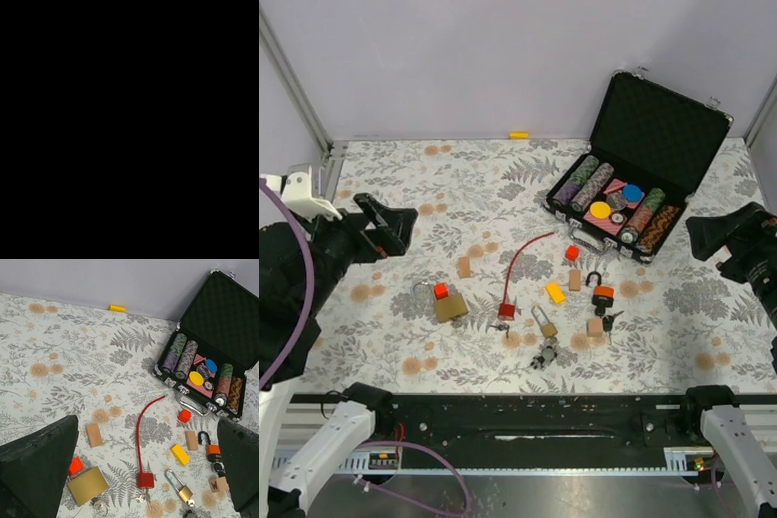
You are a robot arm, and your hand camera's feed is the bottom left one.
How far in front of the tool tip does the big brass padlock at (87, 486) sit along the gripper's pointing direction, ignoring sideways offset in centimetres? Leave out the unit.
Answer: 6
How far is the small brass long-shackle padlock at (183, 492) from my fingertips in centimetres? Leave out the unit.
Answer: 44
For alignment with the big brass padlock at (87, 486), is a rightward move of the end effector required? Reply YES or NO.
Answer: NO
